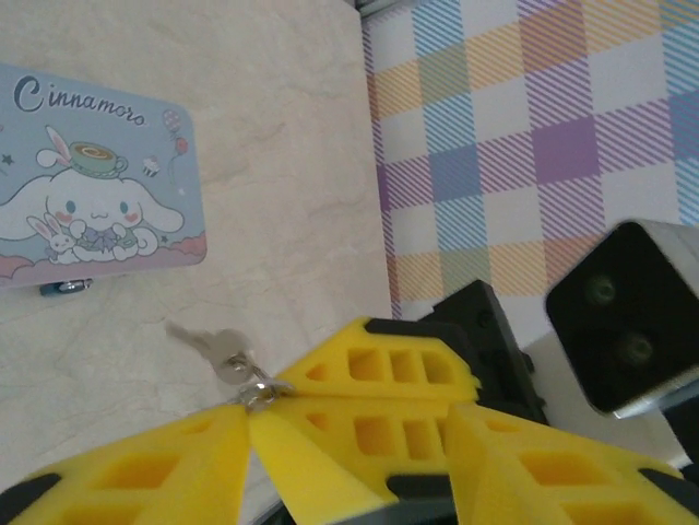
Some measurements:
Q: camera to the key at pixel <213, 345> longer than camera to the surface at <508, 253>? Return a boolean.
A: false
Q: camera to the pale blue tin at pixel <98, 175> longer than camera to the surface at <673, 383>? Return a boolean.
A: true
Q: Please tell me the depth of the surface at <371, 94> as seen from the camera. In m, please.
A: 0.829 m
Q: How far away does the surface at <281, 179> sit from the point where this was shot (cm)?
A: 55.1 cm
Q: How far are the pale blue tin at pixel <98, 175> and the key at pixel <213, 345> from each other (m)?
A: 0.214 m
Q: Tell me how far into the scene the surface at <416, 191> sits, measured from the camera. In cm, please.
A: 79.3 cm
